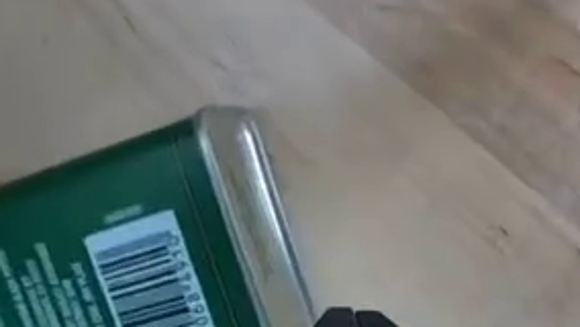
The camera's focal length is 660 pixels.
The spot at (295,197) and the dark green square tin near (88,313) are 5.0 centimeters apart.
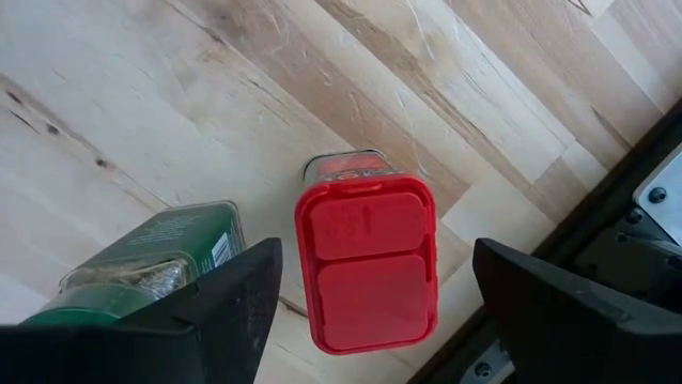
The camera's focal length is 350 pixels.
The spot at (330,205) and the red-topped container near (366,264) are 2.4 centimeters apart.
